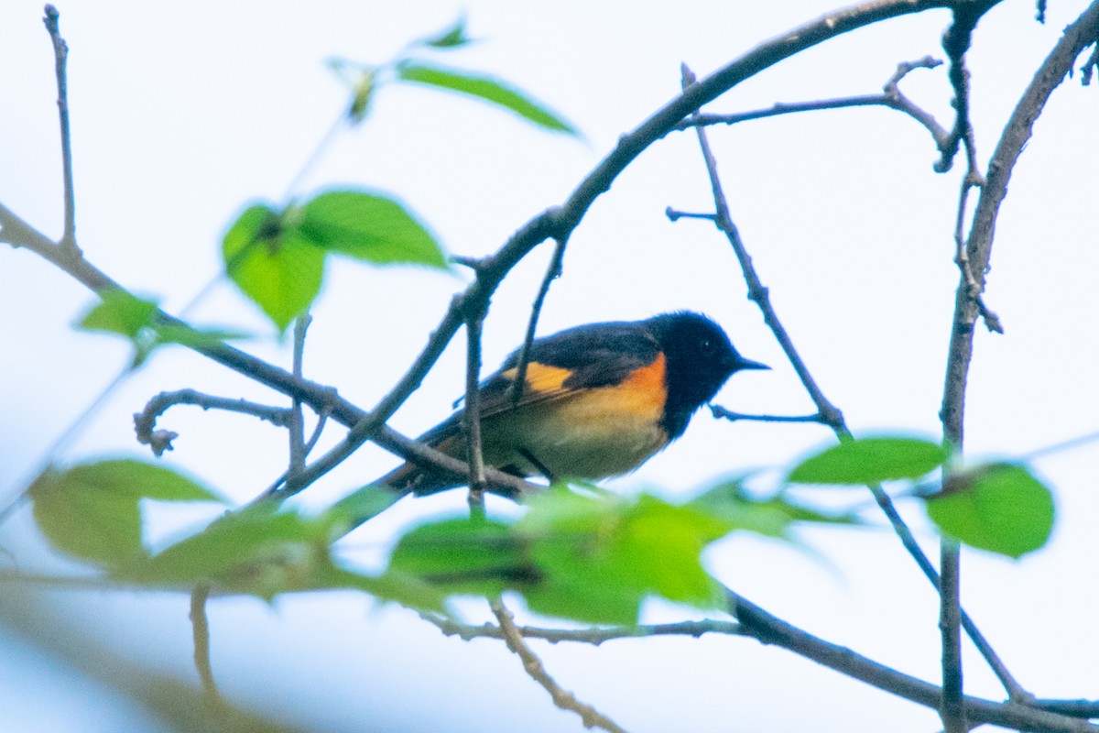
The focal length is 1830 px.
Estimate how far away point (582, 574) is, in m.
0.381
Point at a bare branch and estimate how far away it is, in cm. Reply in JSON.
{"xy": [820, 400], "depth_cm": 57.0}
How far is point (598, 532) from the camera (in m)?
0.382
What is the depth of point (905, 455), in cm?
38.9
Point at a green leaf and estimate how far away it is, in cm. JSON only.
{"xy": [616, 555], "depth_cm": 38.1}
